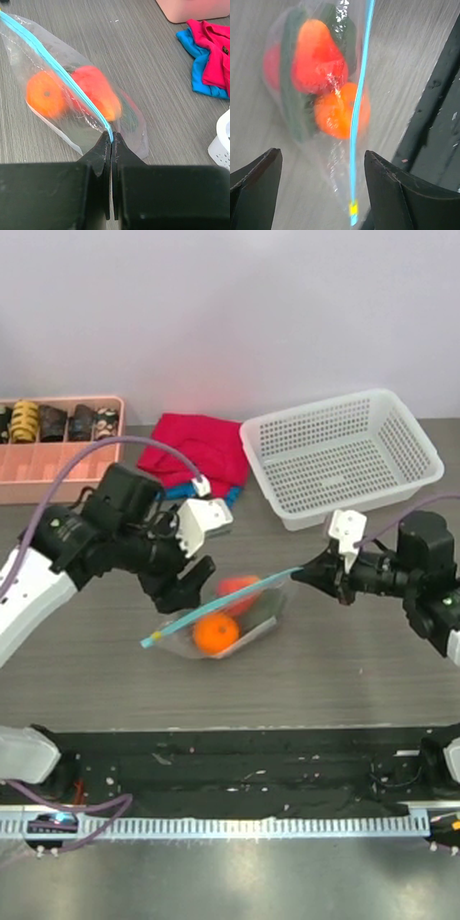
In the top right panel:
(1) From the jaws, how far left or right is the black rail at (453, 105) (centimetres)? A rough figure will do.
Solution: Best guess: 23 cm right.
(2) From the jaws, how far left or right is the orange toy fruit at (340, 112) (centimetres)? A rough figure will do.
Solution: Best guess: 2 cm right.
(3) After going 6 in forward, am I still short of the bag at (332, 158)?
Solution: No.
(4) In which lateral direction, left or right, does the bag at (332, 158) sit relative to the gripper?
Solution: Should be right.
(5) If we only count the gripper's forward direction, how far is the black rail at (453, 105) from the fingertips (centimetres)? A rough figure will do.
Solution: Something like 19 cm.
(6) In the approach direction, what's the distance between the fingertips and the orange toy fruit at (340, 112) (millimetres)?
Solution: Roughly 94 mm.
